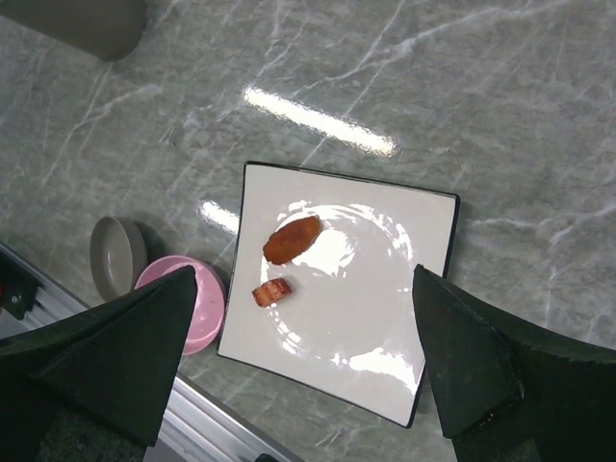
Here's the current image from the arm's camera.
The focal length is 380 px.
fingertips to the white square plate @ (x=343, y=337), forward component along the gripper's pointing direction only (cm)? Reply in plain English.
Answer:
Depth-wise, along the approach, the white square plate lies in front of the fingers by 7.6 cm.
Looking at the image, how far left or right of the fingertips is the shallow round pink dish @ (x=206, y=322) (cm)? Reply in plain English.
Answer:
Taken left-right from the claw, the shallow round pink dish is located 12.2 cm left.
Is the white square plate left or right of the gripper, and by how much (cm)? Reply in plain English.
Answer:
Taken left-right from the claw, the white square plate is located 3.2 cm right.
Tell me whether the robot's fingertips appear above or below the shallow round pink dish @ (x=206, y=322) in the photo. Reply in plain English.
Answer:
In the photo, the robot's fingertips are above the shallow round pink dish @ (x=206, y=322).
